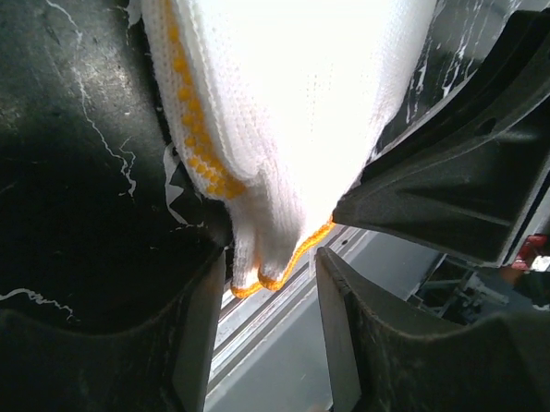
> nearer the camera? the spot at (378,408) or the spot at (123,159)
Going with the spot at (378,408).
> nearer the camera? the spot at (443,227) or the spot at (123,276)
Going with the spot at (123,276).
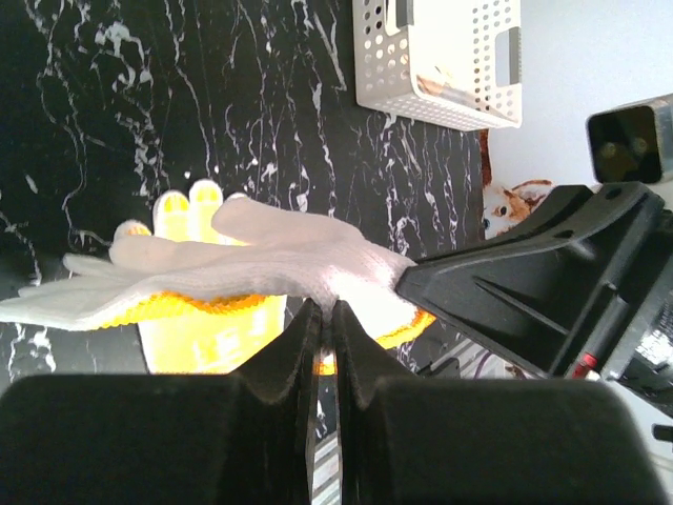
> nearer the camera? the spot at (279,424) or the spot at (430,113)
Going with the spot at (279,424).
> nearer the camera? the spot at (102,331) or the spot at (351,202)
Going with the spot at (102,331).
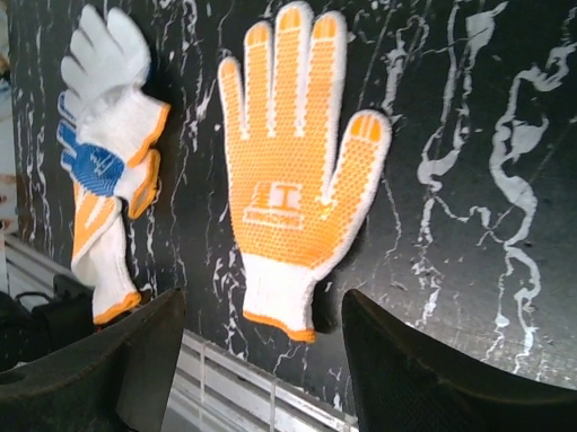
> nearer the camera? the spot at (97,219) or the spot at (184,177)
Going with the spot at (184,177).
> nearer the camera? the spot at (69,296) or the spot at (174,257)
Going with the spot at (174,257).
